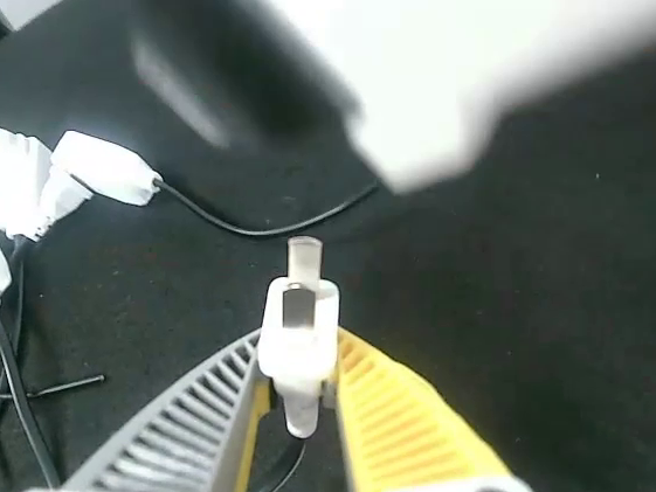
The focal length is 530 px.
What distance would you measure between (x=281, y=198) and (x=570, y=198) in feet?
0.448

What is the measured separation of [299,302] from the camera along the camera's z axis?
0.372ft

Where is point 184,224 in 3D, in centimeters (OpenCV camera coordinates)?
(-7.4, -1.1, 27.2)

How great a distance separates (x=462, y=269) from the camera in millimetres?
237

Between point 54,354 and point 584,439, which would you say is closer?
point 584,439

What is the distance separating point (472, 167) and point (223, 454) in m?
0.213

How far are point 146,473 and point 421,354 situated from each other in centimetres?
15.7

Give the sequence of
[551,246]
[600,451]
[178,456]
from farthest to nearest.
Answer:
1. [551,246]
2. [600,451]
3. [178,456]

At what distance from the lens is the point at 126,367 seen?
9.30 inches

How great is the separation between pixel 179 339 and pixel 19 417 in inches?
2.84

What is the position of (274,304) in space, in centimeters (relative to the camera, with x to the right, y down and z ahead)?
(-1.2, 1.3, 12.0)

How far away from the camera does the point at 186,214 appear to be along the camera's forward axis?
10.82 inches

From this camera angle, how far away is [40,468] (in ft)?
0.721

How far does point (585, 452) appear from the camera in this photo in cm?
19.4

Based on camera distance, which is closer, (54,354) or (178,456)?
(178,456)

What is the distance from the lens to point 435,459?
8.4 cm

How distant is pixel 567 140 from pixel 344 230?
0.118 meters

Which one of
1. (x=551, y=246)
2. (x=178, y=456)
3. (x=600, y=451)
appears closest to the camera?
(x=178, y=456)

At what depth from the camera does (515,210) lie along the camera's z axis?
0.817 feet

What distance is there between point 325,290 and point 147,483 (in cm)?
5.7

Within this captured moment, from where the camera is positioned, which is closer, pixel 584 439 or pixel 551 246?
pixel 584 439

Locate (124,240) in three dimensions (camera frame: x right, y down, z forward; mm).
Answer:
(-105, -3, 272)

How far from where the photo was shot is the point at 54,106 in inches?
13.09
